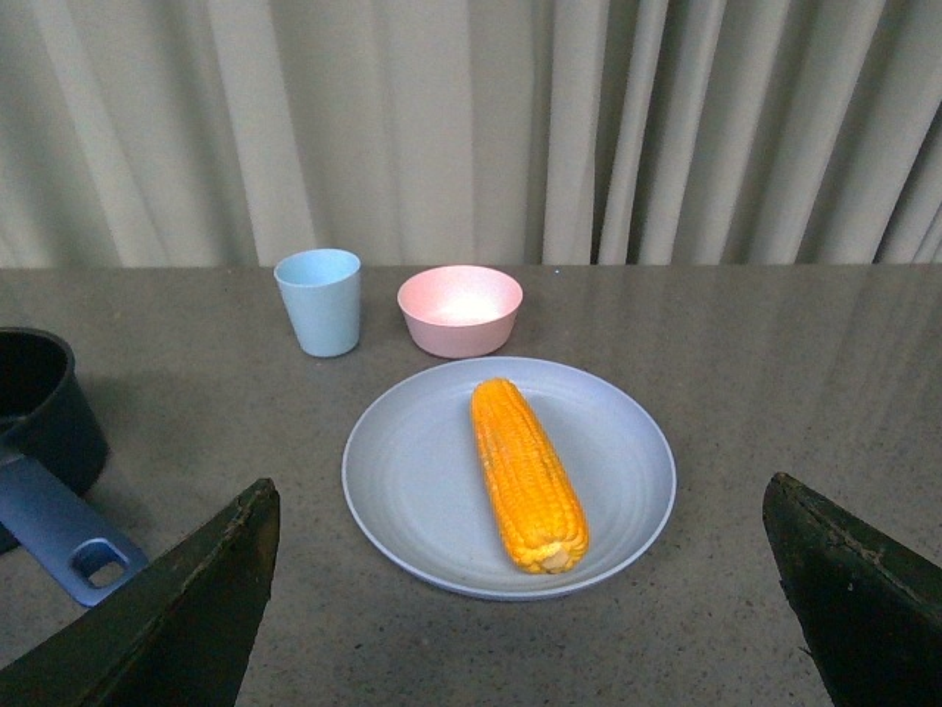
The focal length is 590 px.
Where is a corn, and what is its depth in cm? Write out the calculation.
Pixel: (537, 511)
Opposite edges: (488, 488), (562, 463)
Size in the image = √((562 − 488)² + (488 − 463)²) = 78 px
Actual size ≈ 4.8 cm
Distance from the camera = focal length × actual size ÷ size in the image = 590 × 4.8 ÷ 78 = 36.3 cm
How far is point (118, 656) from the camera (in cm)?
6.2
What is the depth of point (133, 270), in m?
0.70
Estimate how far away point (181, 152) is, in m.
0.63
